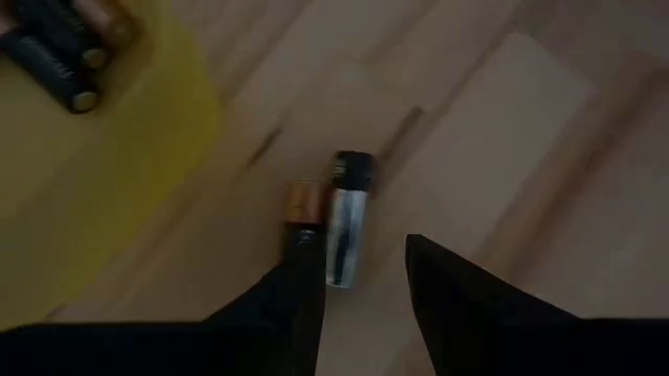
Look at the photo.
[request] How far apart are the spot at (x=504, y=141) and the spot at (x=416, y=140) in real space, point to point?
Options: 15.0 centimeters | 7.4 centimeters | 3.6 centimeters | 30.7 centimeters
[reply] 3.6 centimeters
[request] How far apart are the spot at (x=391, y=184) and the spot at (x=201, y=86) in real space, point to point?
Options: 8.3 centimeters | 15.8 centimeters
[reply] 8.3 centimeters
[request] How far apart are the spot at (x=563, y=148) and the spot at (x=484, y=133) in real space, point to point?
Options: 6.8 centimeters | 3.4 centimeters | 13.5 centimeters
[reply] 3.4 centimeters
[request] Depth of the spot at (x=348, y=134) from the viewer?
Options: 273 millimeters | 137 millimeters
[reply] 137 millimeters
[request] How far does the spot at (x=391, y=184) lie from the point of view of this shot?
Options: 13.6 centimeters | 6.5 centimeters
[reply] 13.6 centimeters
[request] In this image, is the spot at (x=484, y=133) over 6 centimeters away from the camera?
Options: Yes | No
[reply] Yes
